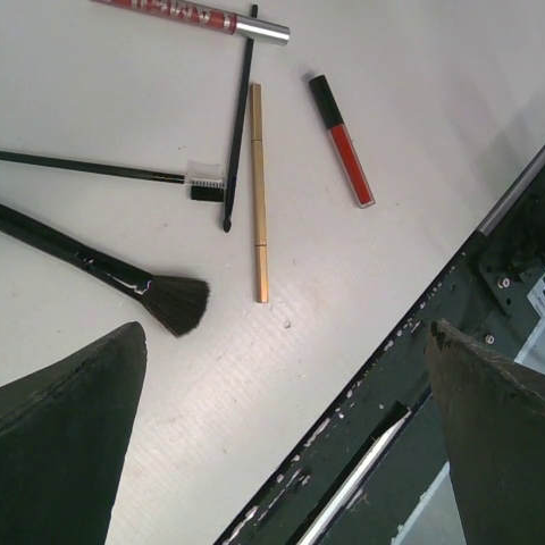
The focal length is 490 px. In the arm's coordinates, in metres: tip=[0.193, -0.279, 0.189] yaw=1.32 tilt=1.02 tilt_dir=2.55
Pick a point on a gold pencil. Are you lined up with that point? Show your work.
Gold pencil: at (256, 85)
Going straight down, the gripper lands at: (150, 316)
Error right in the picture ≈ 0.068 m
Error up in the picture ≈ 0.160 m
Picture right, in the arm's axes = (cos(yaw), sin(yaw)) = (cos(1.32), sin(1.32)) = (0.248, 0.969)
Picture up, in the arm's axes = (-sin(yaw), cos(yaw)) = (-0.969, 0.248)
Move = error right × picture right + error up × picture up = 0.068 × (0.248, 0.969) + 0.160 × (-0.969, 0.248) = (-0.138, 0.106) m
Target = tip + move = (0.193, -0.279) + (-0.138, 0.106) = (0.055, -0.173) m
Distance to move = √((-0.138)² + 0.106²) = 0.174 m
Lined up (within 0.02 m)? 0.174 ≥ 0.02, so no
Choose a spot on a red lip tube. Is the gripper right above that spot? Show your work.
Red lip tube: at (325, 102)
Going straight down, the gripper lands at: (150, 316)
Error right in the picture ≈ 0.123 m
Error up in the picture ≈ 0.157 m
Picture right, in the arm's axes = (cos(yaw), sin(yaw)) = (cos(1.32), sin(1.32)) = (0.248, 0.969)
Picture up, in the arm's axes = (-sin(yaw), cos(yaw)) = (-0.969, 0.248)
Move = error right × picture right + error up × picture up = 0.123 × (0.248, 0.969) + 0.157 × (-0.969, 0.248) = (-0.122, 0.158) m
Target = tip + move = (0.193, -0.279) + (-0.122, 0.158) = (0.071, -0.121) m
Distance to move = √((-0.122)² + 0.158²) = 0.200 m
Lined up (within 0.02 m)? 0.200 ≥ 0.02, so no
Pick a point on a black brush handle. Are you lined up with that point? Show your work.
Black brush handle: at (11, 221)
Going straight down, the gripper lands at: (150, 316)
Error right in the picture ≈ -0.079 m
Error up in the picture ≈ 0.053 m
Picture right, in the arm's axes = (cos(yaw), sin(yaw)) = (cos(1.32), sin(1.32)) = (0.248, 0.969)
Picture up, in the arm's axes = (-sin(yaw), cos(yaw)) = (-0.969, 0.248)
Move = error right × picture right + error up × picture up = -0.079 × (0.248, 0.969) + 0.053 × (-0.969, 0.248) = (-0.071, -0.063) m
Target = tip + move = (0.193, -0.279) + (-0.071, -0.063) = (0.122, -0.342) m
Distance to move = √((-0.071)² + (-0.063)²) = 0.095 m
Lined up (within 0.02 m)? 0.095 ≥ 0.02, so no
